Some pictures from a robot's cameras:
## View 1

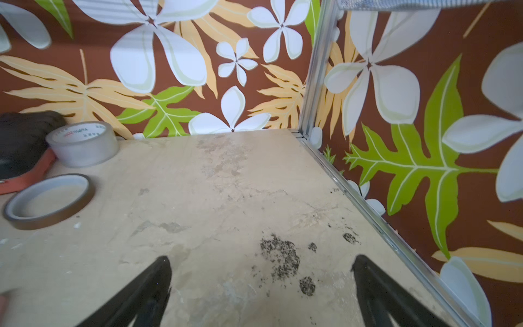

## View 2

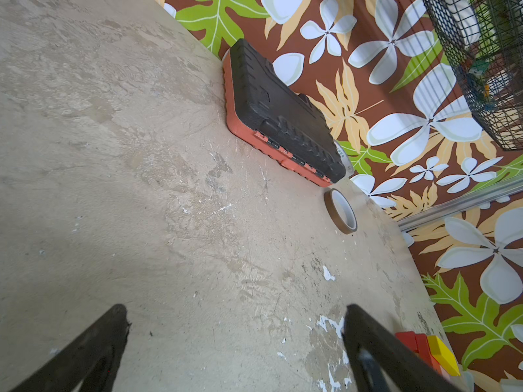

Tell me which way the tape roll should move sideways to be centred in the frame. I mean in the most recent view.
Left
